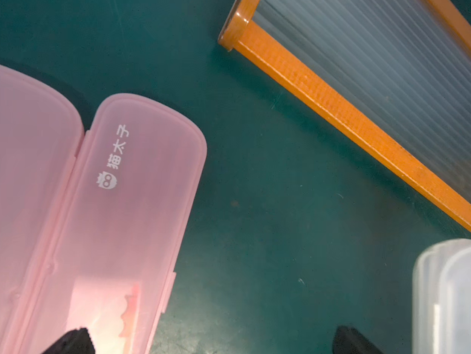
Please estimate how far the labelled pink case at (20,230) lies ahead of the gripper tips along its pointing axis.
Answer: 0.057 m
Compute the lateral displacement of the labelled pink case from the center of the fingertips.
Answer: left by 0.110 m
